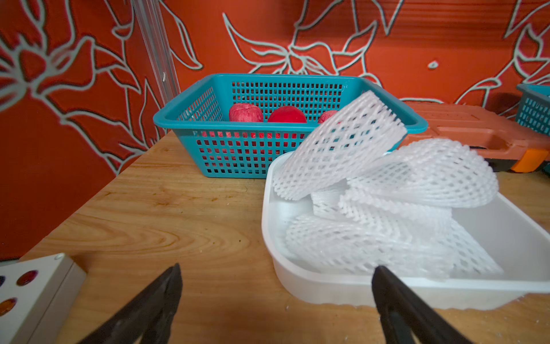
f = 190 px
[request] For the next grasp on the teal basket at (238, 155), shift left or shift right?
A) left
B) right
[reply] A)
[request] How much more forward travel do the fingers need to be level with the teal basket at (238, 155)?
A) 81.9 centimeters
B) 18.8 centimeters
C) 39.2 centimeters
[reply] B)
